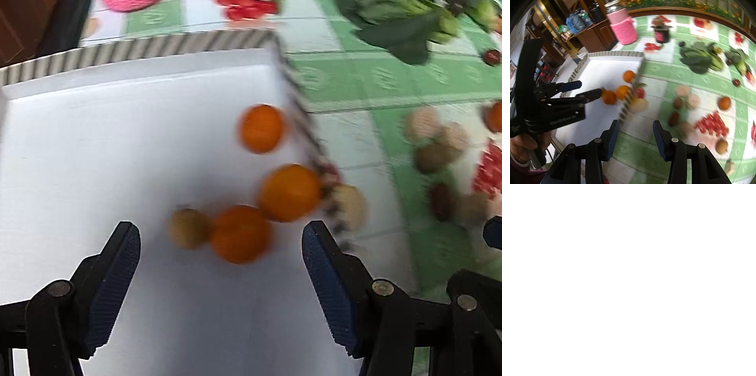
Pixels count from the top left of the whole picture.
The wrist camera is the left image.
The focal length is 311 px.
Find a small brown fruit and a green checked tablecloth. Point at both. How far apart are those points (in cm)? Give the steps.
Small brown fruit: pixel (188, 228), depth ≈ 16.0 cm
Green checked tablecloth: pixel (361, 78), depth ≈ 23.5 cm
Difference across the image ≈ 16.8 cm
Depth difference = 23.5 − 16.0 = 7.5 cm
Straight-line distance = √(difference across the image² + depth difference²) = √(16.8² + 7.5²) = 18.4 cm
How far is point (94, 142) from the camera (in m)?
0.201
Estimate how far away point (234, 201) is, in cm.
18.7
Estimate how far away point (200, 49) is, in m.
0.214
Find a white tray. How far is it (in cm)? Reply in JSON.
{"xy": [135, 88], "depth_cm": 22.2}
